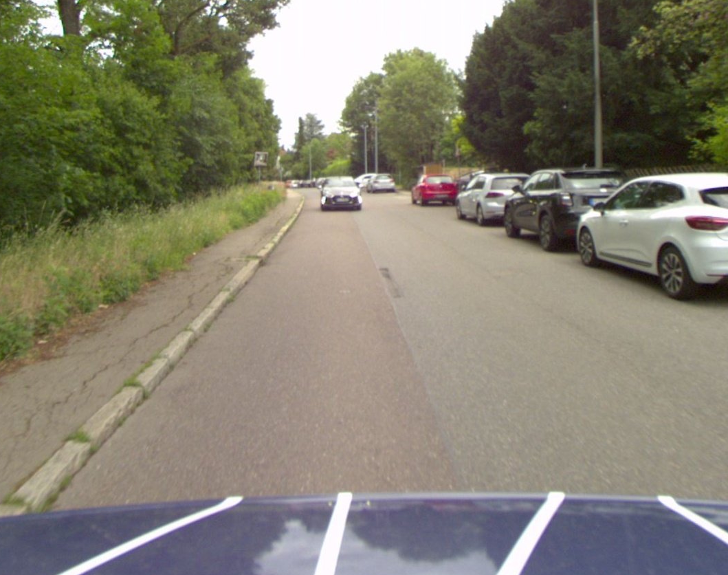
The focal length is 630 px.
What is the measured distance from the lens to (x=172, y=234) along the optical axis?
12.2m

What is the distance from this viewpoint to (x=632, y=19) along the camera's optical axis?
15298 millimetres

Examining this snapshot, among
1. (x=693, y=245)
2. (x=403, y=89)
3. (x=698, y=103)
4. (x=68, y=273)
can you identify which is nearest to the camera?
(x=693, y=245)

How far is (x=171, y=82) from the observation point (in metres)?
16.5

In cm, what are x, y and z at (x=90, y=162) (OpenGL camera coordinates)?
(-643, 292, -1426)

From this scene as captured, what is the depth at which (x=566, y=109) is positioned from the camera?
58.7ft

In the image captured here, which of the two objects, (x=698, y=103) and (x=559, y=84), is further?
(x=559, y=84)

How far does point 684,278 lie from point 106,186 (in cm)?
1347

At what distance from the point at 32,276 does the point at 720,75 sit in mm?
13396

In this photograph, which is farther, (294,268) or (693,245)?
(294,268)

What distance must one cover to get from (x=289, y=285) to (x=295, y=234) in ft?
25.9

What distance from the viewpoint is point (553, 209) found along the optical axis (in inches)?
439

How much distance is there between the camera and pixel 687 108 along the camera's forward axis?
53.1 ft

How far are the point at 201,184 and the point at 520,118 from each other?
1669 cm

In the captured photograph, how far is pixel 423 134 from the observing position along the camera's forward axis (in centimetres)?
4670

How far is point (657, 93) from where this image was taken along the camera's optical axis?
15.9m

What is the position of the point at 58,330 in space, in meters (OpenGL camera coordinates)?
(-2.89, -0.39, -5.97)

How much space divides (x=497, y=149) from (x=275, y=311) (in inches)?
701

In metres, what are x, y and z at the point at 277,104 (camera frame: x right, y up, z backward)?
(-6.47, 13.63, -45.12)

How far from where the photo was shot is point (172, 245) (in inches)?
442

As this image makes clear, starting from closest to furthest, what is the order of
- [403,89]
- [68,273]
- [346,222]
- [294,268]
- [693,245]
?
[693,245]
[68,273]
[294,268]
[346,222]
[403,89]

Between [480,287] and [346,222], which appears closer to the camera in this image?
[480,287]

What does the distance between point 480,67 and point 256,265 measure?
15.2 meters
